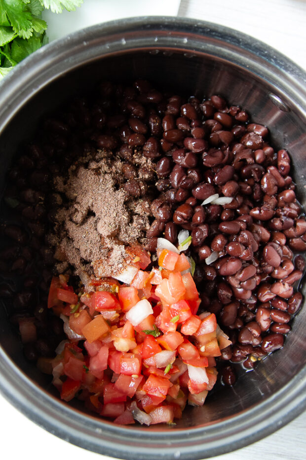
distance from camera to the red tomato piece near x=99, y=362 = 25 cm
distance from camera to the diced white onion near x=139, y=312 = 25 cm
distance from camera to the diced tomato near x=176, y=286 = 24 cm
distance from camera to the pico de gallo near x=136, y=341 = 25 cm
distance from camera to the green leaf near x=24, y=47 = 26 cm
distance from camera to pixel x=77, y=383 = 25 cm
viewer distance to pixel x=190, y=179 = 26 cm
